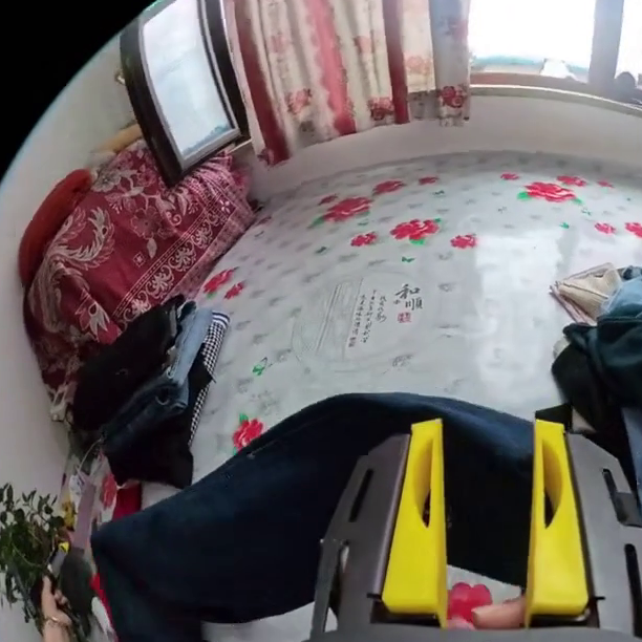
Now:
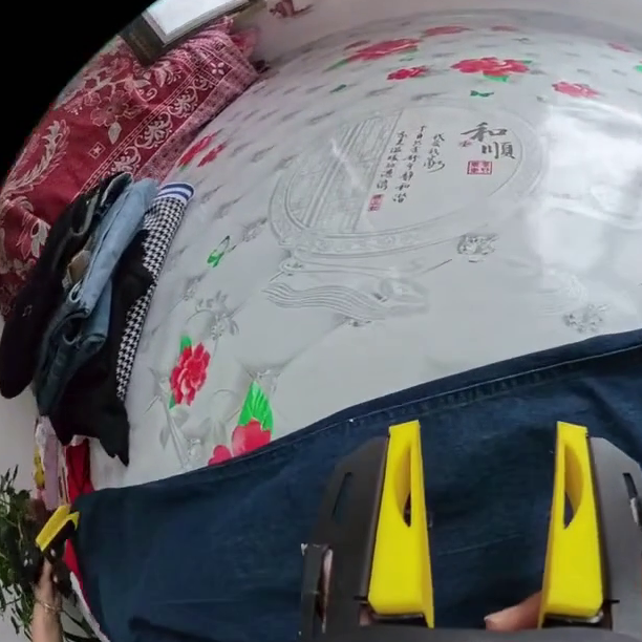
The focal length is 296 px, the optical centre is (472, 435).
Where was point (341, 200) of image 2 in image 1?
[334, 340]
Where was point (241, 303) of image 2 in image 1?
[282, 397]
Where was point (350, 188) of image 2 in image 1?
[338, 332]
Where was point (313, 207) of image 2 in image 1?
[318, 344]
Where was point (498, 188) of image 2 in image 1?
[415, 327]
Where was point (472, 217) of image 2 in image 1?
[400, 347]
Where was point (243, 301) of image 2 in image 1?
[284, 396]
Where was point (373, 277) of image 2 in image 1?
[355, 382]
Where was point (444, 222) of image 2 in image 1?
[387, 351]
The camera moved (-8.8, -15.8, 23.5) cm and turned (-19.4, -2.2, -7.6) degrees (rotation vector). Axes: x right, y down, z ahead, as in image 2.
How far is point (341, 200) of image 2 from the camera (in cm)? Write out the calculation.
Same point in image 1: (334, 340)
Lens distortion: too large to triangulate
Estimated depth ≈ 26.3 cm
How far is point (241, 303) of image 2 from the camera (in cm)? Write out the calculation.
Same point in image 1: (282, 397)
Lens distortion: too large to triangulate
Estimated depth ≈ 25.8 cm
